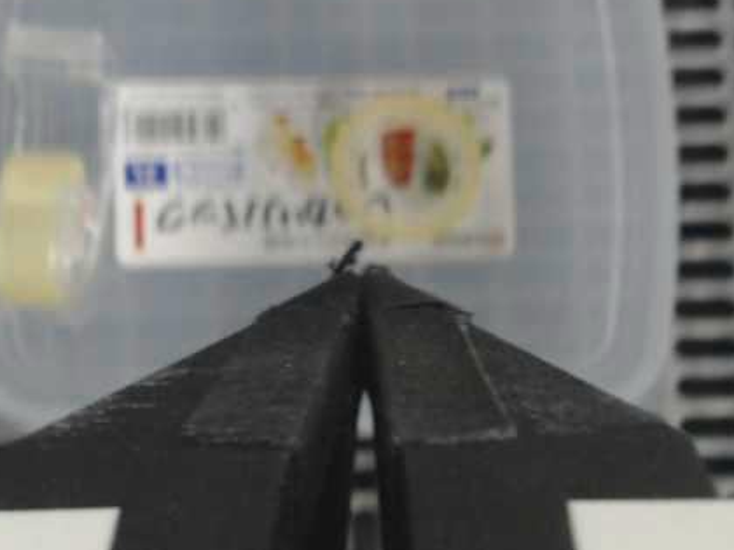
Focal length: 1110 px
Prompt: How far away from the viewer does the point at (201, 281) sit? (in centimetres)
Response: 31.5 centimetres.

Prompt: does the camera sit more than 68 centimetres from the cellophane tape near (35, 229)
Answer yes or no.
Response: No.

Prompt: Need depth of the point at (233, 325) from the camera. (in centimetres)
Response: 31.5 centimetres.

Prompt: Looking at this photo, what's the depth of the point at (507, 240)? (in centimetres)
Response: 31.7 centimetres.

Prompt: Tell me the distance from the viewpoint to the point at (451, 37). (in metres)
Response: 0.321 metres.

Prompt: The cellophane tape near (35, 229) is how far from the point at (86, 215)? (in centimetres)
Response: 2.0 centimetres.

